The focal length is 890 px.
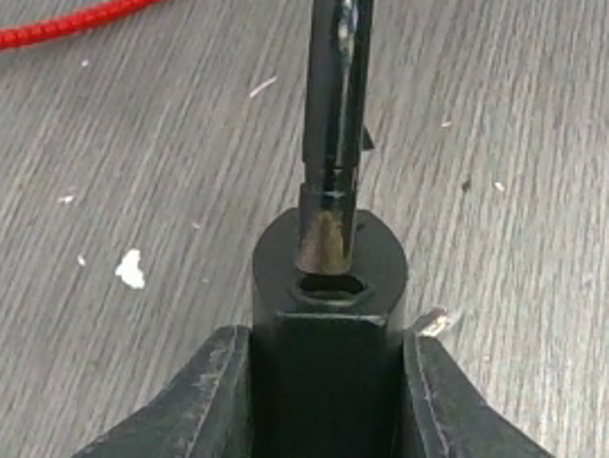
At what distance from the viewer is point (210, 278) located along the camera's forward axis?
0.218 metres

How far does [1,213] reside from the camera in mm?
227

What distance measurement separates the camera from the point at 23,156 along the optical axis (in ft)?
0.774

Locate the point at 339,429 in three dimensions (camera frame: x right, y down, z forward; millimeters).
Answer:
(5, 29, 127)

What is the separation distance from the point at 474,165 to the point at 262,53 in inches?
2.70

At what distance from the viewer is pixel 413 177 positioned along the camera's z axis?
9.16 inches

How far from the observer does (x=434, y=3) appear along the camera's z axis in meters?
0.263

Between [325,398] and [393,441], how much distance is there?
0.51 inches

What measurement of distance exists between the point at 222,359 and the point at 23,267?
0.362 feet

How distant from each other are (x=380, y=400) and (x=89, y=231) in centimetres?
12.0

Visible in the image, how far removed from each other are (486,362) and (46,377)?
102 millimetres

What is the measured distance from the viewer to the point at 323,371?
12.5 cm

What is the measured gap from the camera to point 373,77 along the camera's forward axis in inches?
9.81

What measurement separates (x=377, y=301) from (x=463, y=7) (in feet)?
0.525

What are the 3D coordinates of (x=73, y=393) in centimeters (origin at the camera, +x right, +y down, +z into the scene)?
(-5.3, 3.8, 20.3)

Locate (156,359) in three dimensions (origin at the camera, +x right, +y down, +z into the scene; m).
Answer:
(-0.034, 0.031, 0.207)

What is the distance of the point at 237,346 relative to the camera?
13.2cm

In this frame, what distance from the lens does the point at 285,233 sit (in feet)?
0.448
